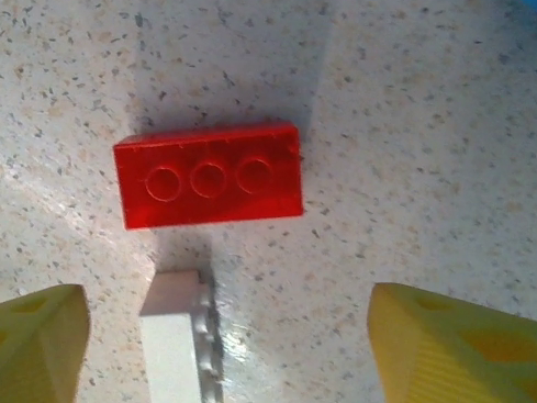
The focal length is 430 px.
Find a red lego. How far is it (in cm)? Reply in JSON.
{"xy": [211, 175], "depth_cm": 15.1}
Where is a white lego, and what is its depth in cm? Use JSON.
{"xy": [181, 350], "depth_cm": 15.4}
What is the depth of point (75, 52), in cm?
16.5
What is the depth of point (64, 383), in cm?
8.1
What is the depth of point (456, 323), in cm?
7.0
